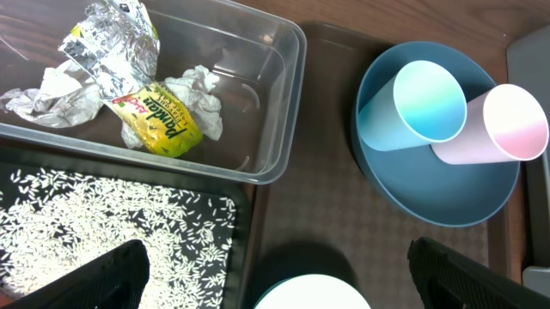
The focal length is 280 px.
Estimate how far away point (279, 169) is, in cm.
19.1
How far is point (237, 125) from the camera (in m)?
0.289
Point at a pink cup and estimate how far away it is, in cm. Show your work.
Location: (503, 136)
Edge pixels: (487, 92), (491, 161)
Span in pixels = √((491 - 487)² + (161 - 92)²) = 69 px
Real span ≈ 6.7 cm
Depth = focal length × real span / span in pixels = 280 × 6.7 / 69 = 27.2 cm
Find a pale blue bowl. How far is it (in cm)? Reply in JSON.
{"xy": [449, 194], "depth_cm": 32.0}
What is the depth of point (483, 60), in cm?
39.6
